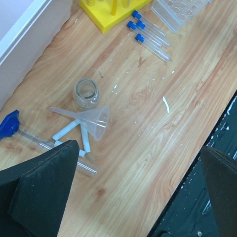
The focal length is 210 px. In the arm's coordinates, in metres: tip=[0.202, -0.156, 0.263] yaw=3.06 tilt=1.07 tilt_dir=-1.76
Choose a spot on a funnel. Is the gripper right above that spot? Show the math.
Funnel: pixel (94, 121)
Spot straight below the gripper: (114, 155)
Gap right in the image: about -0.038 m
Gap up in the image: about 0.059 m
Image right, in the arm's axes = (cos(yaw), sin(yaw)) = (cos(3.06), sin(3.06)) = (-0.997, 0.082)
Image up, in the arm's axes = (-sin(yaw), cos(yaw)) = (-0.082, -0.997)
Move = gap right * image right + gap up * image up = -0.038 * (-0.997, 0.082) + 0.059 * (-0.082, -0.997) = (0.033, -0.062) m
Goal = tip + move = (0.202, -0.156) + (0.033, -0.062) = (0.235, -0.218) m
Length of the move = sqrt(0.033^2 + (-0.062)^2) = 0.070 m
Lined up (within 0.02 m)? 0.070 >= 0.02, so no
